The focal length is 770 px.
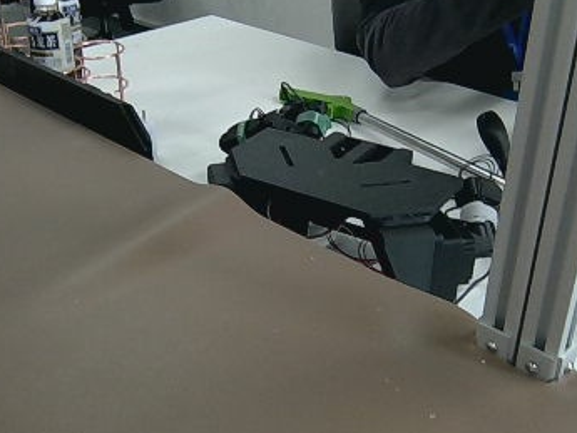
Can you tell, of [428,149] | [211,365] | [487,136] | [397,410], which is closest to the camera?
[397,410]

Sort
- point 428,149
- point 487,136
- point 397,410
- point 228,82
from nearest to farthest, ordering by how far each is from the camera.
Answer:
point 397,410, point 487,136, point 428,149, point 228,82

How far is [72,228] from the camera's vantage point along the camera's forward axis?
0.755m

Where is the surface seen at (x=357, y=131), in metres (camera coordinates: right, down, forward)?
(0.103, -0.129, 1.176)

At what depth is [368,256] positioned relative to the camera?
81.5 cm

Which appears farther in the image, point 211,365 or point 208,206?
point 208,206

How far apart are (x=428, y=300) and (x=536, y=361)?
110 millimetres

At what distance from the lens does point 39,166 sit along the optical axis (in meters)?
0.874

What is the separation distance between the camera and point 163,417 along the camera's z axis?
1.738ft

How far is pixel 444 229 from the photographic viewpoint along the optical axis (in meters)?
0.764

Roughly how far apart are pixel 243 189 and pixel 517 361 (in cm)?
35.7

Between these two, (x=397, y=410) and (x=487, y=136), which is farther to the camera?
(x=487, y=136)

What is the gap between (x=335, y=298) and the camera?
25.56 inches

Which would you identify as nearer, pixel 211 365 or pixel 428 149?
pixel 211 365

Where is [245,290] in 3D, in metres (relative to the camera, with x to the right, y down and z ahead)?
(-0.037, 0.063, 0.661)

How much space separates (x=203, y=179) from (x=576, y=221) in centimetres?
63.9

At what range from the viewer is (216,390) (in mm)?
553

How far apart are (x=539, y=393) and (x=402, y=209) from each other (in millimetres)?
246

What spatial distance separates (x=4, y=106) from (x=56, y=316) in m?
0.498

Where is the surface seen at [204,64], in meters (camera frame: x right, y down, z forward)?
(-0.159, -0.289, 1.476)

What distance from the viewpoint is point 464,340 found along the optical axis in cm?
59.6

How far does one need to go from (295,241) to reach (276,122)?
26.3cm

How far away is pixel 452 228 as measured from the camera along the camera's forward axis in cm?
77.2
